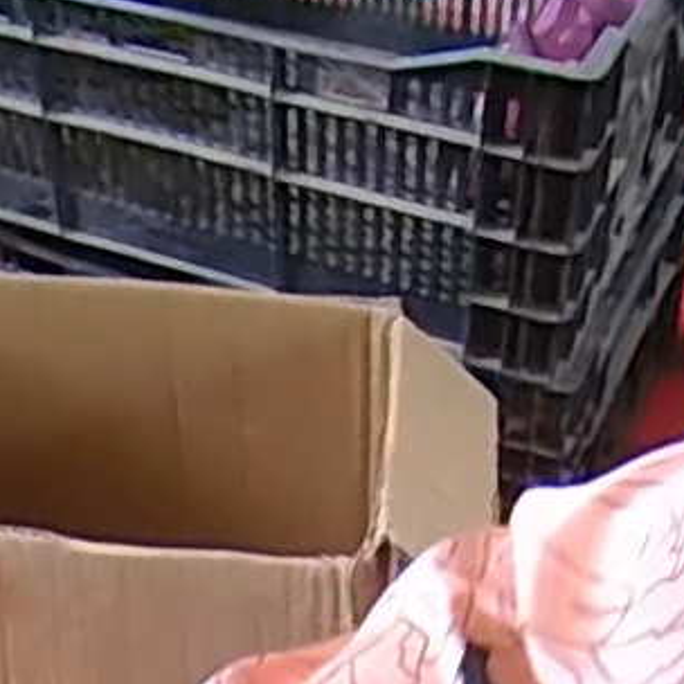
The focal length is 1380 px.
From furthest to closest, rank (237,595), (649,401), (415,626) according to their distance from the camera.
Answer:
1. (649,401)
2. (237,595)
3. (415,626)

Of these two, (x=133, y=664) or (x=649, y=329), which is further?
(x=649, y=329)

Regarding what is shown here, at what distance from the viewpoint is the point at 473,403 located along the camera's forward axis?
858 millimetres

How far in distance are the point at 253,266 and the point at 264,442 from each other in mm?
140

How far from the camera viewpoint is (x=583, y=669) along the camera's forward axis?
0.306m

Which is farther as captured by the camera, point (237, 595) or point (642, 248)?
point (642, 248)

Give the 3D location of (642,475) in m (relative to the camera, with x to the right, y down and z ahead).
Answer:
(0.075, 0.033, 0.350)

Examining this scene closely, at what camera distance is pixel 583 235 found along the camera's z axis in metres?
0.866

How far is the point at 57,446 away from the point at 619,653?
28.08 inches

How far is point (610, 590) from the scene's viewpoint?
1.045 feet

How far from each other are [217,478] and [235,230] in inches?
7.07

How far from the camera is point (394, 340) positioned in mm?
833

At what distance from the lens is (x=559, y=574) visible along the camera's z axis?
0.328m

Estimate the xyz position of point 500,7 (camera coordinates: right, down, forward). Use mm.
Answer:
(150, -315, 1290)

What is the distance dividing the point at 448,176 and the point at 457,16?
0.469 meters

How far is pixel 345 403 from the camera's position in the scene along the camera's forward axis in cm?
91.4

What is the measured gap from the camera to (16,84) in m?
1.007

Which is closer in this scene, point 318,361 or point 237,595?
point 237,595

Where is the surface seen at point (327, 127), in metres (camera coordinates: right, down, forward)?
(-0.010, -0.142, 0.902)

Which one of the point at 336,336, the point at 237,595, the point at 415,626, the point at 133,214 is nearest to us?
the point at 415,626

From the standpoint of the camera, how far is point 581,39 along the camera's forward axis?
3.056ft

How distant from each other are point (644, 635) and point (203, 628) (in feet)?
1.476

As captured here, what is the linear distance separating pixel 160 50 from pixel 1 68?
0.152 m
